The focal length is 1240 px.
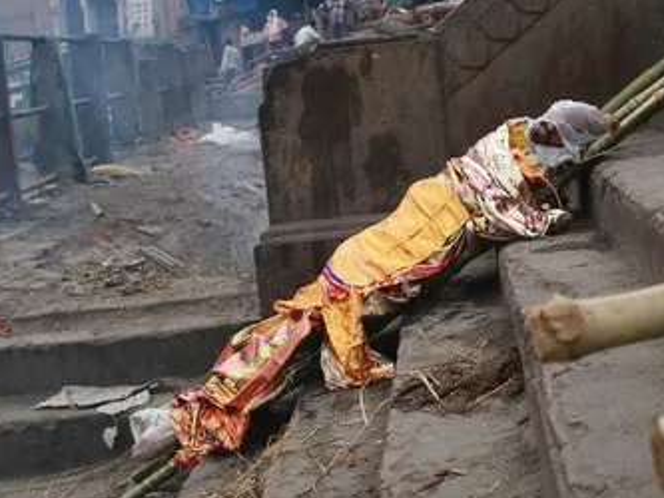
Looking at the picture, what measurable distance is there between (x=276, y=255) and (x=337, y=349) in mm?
1437

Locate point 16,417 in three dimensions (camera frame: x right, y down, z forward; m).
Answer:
(-1.49, 0.80, 5.77)

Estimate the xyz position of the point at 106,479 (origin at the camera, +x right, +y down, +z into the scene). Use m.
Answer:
(-1.01, 1.03, 5.50)

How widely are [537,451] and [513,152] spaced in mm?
2143

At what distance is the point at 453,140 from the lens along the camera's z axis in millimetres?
6216

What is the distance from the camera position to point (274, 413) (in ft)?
16.5

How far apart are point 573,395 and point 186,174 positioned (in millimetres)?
10443

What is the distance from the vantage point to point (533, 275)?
4303 mm

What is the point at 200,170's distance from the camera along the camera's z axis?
13516 mm

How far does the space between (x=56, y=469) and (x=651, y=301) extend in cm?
454

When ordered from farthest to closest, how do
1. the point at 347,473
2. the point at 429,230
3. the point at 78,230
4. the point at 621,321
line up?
the point at 78,230
the point at 429,230
the point at 347,473
the point at 621,321

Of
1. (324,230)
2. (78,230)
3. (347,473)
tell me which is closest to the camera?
(347,473)

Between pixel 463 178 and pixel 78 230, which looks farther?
pixel 78 230

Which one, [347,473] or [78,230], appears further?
[78,230]

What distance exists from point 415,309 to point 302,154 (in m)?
1.40

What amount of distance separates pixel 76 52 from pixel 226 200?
164 inches

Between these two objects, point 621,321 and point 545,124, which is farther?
point 545,124

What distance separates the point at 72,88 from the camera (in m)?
14.1

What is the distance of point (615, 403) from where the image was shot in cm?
287

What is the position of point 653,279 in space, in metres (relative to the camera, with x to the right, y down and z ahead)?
(0.95, 0.09, 3.78)

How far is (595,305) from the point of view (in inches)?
62.3

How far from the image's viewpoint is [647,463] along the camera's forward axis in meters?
2.47

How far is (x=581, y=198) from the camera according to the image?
5.52 meters
